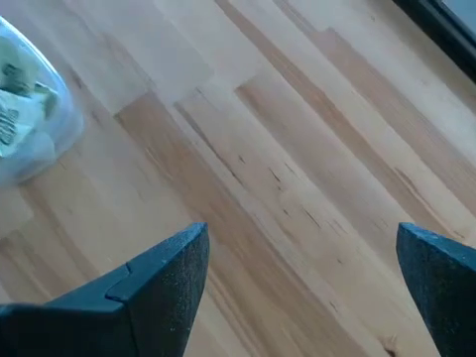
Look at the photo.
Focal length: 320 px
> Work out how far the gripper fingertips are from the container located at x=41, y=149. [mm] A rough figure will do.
221 millimeters.
